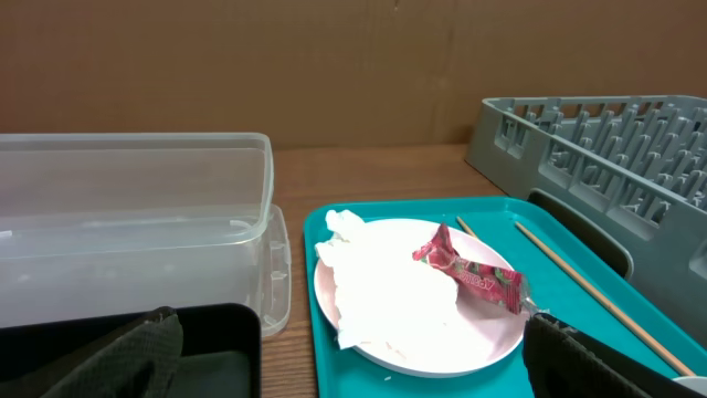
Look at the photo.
- Of the two, the spot at pixel (368, 359) and the spot at pixel (601, 223), which one is farther back? Answer in a sentence.
- When the spot at pixel (368, 359) and the spot at pixel (601, 223) are compared by camera distance, the farther is the spot at pixel (601, 223).
- Estimate the distance between the camera and the spot at pixel (34, 261). Answer in inches. Answer in a sentence.
- The camera sees the spot at pixel (34, 261) at a depth of 8.2 inches.
- which one closer to camera, the spot at pixel (597, 378) or the spot at pixel (165, 200)? Answer in a sentence.
- Between the spot at pixel (597, 378) and the spot at pixel (165, 200), the lens is nearest to the spot at pixel (597, 378).
- Say the depth of the spot at pixel (65, 101). Answer in inches. Answer in a sentence.
- The estimated depth of the spot at pixel (65, 101) from the camera is 20.2 inches.
- Between the spot at pixel (65, 101) and the spot at pixel (165, 200), how far is it, in inches? Answer in a sentence.
- The spot at pixel (65, 101) lies at a distance from the spot at pixel (165, 200) of about 11.1 inches.
- What's the distance from my viewpoint to the spot at pixel (580, 370), in inches? Answer in a sentence.
- From where the picture was taken, the spot at pixel (580, 370) is about 2.9 inches away.
